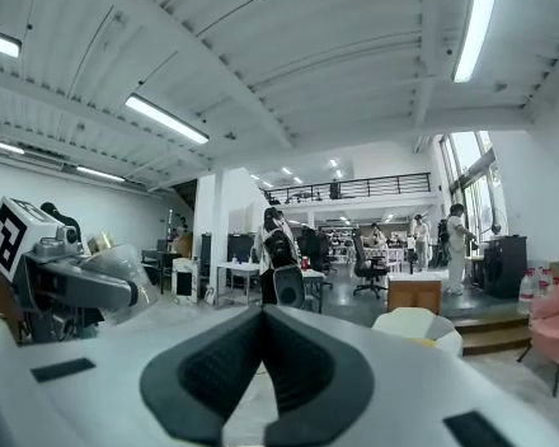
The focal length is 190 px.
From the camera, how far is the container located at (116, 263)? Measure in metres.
0.146
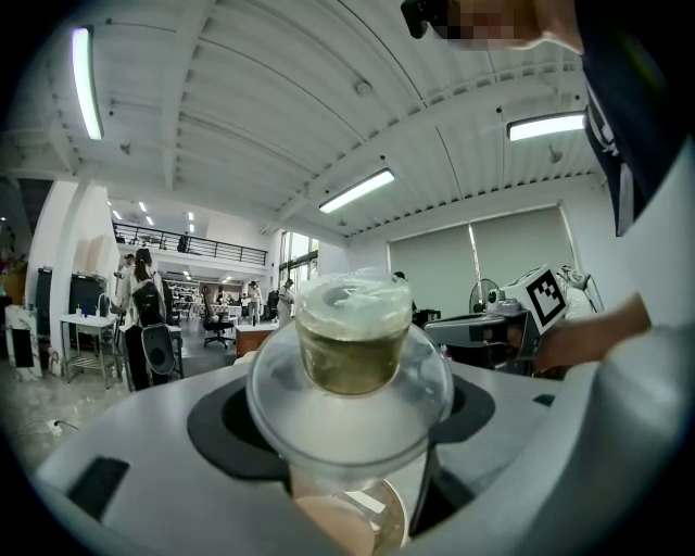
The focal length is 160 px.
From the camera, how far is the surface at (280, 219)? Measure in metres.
2.917
